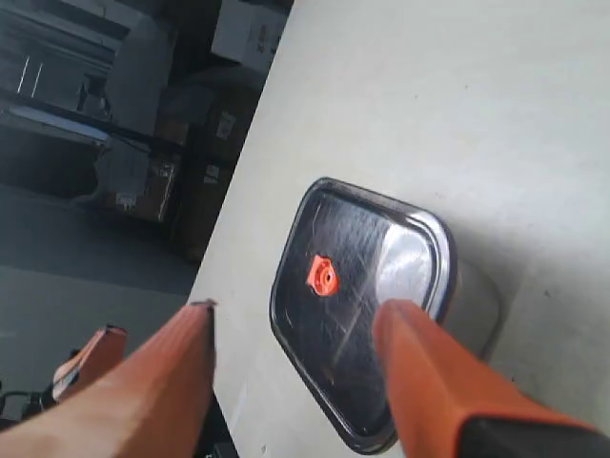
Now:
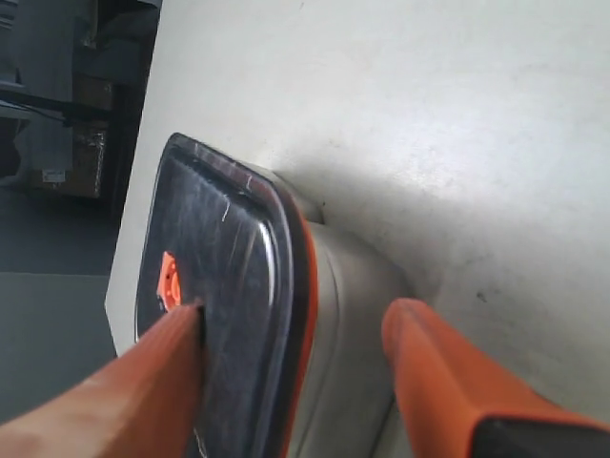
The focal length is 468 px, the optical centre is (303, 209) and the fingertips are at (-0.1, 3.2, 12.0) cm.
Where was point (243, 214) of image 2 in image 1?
[407, 231]
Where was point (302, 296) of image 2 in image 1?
[454, 278]
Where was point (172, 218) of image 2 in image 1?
[326, 232]
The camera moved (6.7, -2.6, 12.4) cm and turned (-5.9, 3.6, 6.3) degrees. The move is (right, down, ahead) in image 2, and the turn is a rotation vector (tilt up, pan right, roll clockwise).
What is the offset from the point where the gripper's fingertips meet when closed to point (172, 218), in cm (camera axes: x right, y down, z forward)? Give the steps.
Same point in image 1: (326, 232)
Lens distortion: small
Corrected for the turn = (326, 232) rotated by (5.9, -3.6, -6.3) degrees = (296, 183)
Disparity in x = 296 - 172 = 124 px
Pixels from centre = 296 - 303 = -7 px
Depth = (focal length * move right - pixels from centre * move ahead) / disparity = (468 * 6.7 - (-7) * 12.4) / 124 = (3135.6 - (-86.8)) / 124 = 3222.4 / 124 = 26.0 cm
Right of the camera = (x - centre x) * depth / focal length = (172 - 303) * 26.0 / 468 = -7.3 cm
Down from the camera = (y - centre y) * depth / focal length = (218 - 209) * 26.0 / 468 = 0.5 cm
Offset = (right, down, depth) - fingertips = (-7.3, 0.5, 26.0) - (-0.1, 3.2, 12.0) = (-7.2, -2.7, 14.0) cm
If I closed now, would that point be between the fingertips? no
